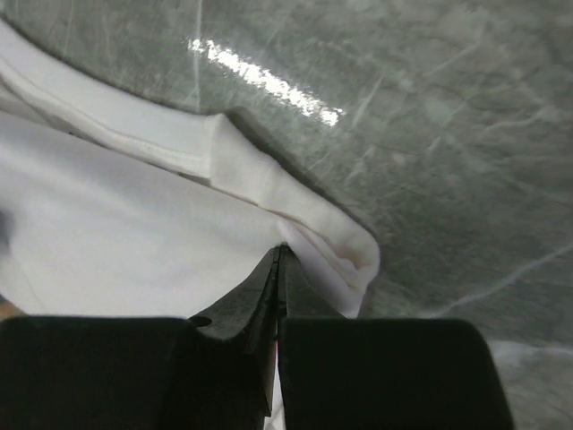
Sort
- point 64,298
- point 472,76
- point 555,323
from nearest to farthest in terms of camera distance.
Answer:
point 472,76
point 555,323
point 64,298

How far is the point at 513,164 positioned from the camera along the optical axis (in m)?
0.101

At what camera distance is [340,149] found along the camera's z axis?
0.122m

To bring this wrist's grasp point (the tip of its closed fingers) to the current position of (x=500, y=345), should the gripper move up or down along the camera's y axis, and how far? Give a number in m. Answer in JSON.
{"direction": "down", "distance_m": 0.032}

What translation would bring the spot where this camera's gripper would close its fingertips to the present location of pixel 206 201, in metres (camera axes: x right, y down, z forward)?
(-0.032, -0.024, 0.002)

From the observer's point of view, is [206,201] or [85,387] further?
[206,201]

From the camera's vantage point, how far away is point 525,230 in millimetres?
108

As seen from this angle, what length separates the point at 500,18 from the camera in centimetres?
8.6

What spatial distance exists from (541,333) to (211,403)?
127mm

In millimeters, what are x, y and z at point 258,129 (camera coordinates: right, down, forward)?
(-13, -31, 132)

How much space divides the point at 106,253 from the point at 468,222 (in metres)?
0.185

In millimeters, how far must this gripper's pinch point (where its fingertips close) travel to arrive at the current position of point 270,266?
31

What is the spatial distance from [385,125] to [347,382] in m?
0.095

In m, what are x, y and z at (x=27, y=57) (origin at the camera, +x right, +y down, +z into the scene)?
(-0.124, -0.072, 0.162)

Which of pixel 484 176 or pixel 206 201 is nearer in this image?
pixel 484 176

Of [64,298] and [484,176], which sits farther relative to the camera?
[64,298]

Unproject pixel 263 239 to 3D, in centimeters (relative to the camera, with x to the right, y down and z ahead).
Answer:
(-1.2, 1.1, 14.8)

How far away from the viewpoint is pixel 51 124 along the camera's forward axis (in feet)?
0.585

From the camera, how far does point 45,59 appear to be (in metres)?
0.159

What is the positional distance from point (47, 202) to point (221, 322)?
0.174 m

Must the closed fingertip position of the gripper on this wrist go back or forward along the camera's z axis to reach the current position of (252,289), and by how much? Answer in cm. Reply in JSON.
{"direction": "back", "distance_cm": 5.2}

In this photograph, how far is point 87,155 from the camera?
0.165 meters

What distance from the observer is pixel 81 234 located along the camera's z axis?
0.199m

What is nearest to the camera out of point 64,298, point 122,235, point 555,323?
point 555,323

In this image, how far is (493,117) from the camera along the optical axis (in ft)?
0.318

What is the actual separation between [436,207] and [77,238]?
194 millimetres

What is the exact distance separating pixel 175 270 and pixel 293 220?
0.078 m
